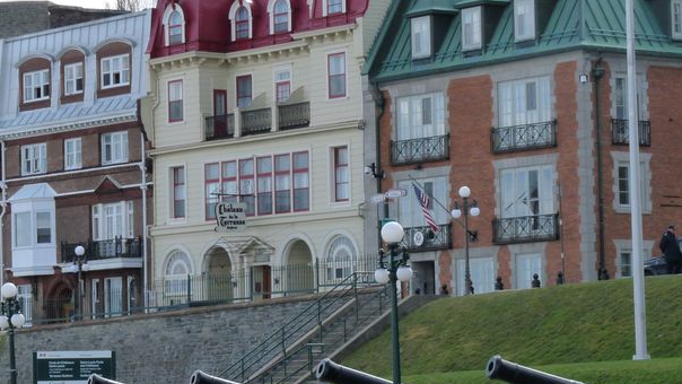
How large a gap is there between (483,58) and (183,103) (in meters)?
13.5

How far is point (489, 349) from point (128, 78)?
87.6 feet

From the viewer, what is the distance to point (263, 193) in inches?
2521

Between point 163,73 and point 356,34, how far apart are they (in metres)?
9.42

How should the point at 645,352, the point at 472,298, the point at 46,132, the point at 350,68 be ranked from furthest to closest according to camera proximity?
1. the point at 46,132
2. the point at 350,68
3. the point at 472,298
4. the point at 645,352

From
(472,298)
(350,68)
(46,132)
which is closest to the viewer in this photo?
(472,298)

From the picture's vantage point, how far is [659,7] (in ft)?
189

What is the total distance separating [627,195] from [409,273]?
854 inches

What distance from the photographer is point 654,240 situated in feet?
182

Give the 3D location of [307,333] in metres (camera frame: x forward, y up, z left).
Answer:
(52.35, -3.94, 0.92)

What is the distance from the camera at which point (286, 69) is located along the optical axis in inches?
2531

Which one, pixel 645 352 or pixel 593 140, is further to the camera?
pixel 593 140

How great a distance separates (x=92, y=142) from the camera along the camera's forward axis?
70.8 meters

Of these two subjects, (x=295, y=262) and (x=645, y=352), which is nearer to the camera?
(x=645, y=352)

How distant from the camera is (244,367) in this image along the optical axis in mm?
53896

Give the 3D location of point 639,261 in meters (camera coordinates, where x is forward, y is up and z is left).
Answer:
(40.70, -1.49, -6.38)

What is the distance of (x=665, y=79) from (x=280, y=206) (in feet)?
46.3

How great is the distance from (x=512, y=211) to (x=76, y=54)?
73.7 ft

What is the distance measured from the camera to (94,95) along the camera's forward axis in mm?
71171

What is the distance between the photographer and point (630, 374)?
1445 inches

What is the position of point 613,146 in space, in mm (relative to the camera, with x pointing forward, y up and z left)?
(55289, 1324, -7912)

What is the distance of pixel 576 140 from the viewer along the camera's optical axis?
180 ft

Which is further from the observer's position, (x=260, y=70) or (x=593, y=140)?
(x=260, y=70)
